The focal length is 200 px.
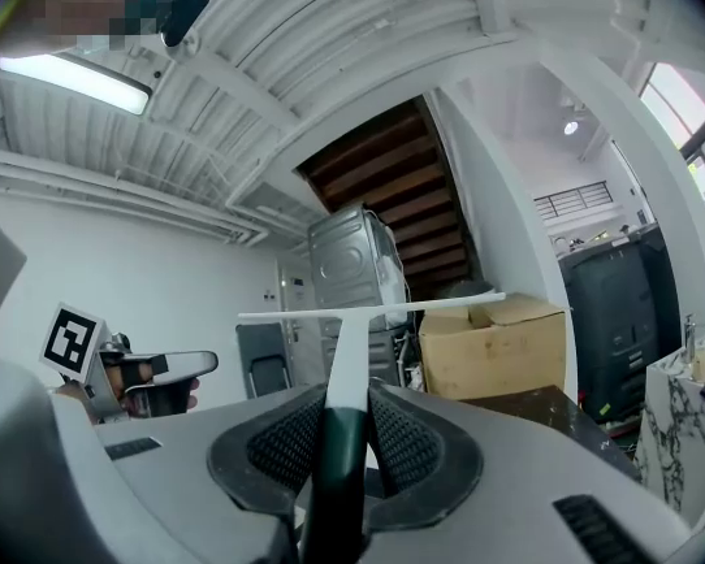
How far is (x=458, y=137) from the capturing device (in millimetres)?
1191

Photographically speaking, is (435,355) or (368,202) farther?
(368,202)

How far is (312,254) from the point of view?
4.546ft

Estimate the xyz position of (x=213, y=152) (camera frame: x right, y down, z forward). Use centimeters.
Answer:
(-110.7, -103.9, 122.3)

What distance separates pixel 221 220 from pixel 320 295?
1.573 metres

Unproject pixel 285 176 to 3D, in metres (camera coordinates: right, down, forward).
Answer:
(-0.620, -0.983, 1.653)

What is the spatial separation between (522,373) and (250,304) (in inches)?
103.13

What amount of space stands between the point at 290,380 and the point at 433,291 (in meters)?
2.241

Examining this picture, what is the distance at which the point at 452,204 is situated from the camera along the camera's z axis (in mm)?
1818

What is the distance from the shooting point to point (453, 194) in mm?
1695

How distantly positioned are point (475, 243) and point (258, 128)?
267.5cm

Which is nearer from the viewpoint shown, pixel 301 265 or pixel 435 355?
pixel 435 355

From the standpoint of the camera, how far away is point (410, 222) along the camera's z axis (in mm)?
2131

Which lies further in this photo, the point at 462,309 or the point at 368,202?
the point at 368,202

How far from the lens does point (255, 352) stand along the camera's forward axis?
6.716 ft

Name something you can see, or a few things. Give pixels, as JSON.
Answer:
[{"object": "squeegee handle", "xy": [346, 384]}]

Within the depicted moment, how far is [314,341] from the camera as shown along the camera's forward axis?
9.887 ft

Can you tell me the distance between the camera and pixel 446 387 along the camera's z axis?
2.124 feet
